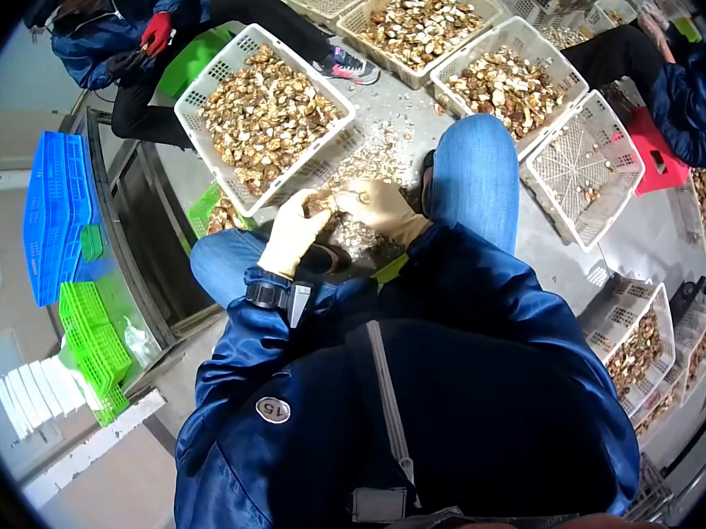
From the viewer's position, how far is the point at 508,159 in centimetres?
31.6

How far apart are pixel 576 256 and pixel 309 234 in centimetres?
90.4

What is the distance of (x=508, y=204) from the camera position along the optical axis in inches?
13.28

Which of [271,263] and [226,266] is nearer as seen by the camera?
[271,263]

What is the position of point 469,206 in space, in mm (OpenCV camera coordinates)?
(165, -81, 353)

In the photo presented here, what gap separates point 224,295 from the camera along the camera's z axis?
46.3 centimetres

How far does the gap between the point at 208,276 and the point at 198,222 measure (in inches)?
21.92

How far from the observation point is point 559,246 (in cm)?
73.0

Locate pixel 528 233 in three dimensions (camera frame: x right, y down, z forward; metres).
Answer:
(0.574, -0.099, 0.755)

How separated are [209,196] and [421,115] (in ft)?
2.539

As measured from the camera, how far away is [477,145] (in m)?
0.320

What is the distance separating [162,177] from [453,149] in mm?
1094

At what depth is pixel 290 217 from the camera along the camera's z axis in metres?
0.403

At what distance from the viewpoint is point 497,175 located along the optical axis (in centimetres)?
32.4

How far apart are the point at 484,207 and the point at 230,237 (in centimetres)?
44.8

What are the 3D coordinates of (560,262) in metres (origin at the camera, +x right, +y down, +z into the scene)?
(0.717, 0.000, 0.739)

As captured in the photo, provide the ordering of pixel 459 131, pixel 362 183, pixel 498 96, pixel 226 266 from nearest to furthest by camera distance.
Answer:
pixel 459 131
pixel 362 183
pixel 226 266
pixel 498 96

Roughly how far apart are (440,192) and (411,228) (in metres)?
0.091

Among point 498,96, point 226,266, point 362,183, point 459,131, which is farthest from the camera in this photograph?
point 498,96

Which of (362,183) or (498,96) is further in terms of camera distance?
(498,96)

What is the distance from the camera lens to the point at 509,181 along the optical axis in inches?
12.84

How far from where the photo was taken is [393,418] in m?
0.173
